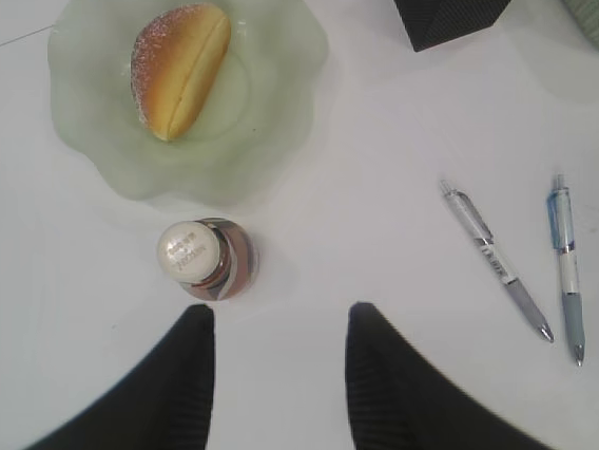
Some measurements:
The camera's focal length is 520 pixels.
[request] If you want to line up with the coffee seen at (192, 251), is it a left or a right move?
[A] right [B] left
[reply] B
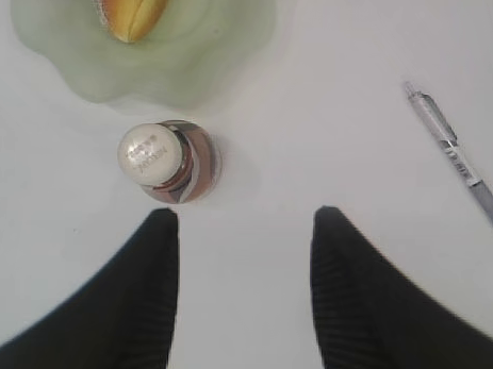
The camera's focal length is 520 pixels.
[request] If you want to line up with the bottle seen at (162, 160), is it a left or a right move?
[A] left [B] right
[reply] A
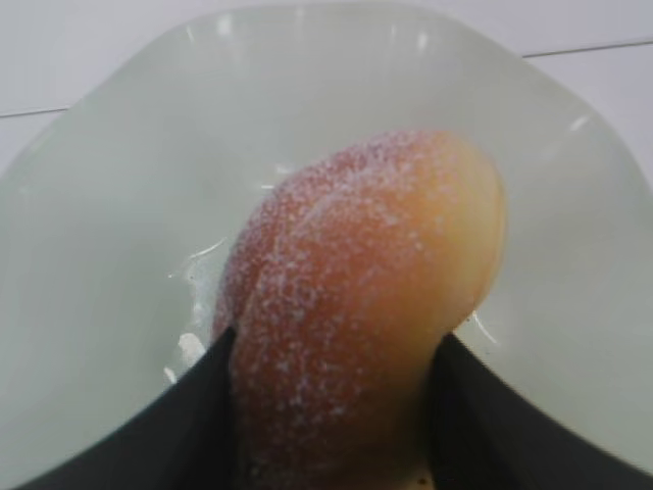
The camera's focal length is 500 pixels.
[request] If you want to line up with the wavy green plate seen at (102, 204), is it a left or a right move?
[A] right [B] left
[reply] B
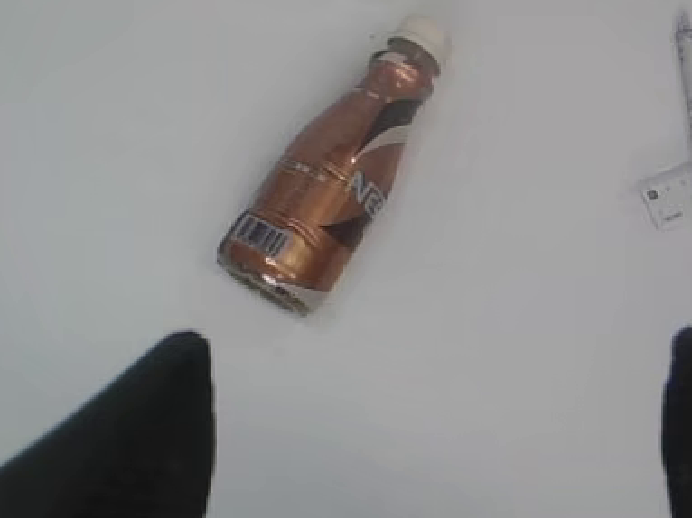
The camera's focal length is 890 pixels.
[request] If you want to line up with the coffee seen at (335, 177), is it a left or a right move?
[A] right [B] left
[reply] B
